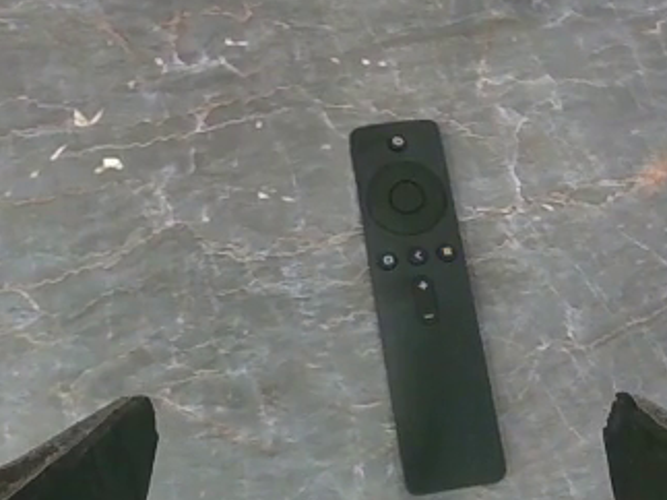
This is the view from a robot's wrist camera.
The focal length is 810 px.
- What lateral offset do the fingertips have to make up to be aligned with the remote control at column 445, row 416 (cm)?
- Something like 2.5cm to the right.
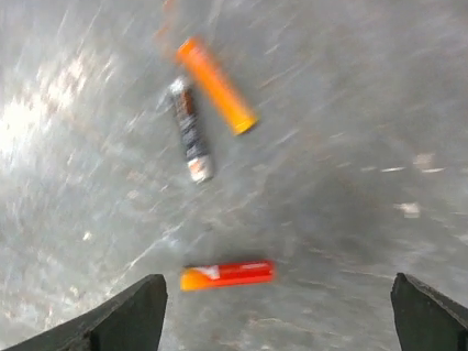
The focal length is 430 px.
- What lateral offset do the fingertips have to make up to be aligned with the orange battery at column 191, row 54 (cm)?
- Something like 3.5cm to the left.
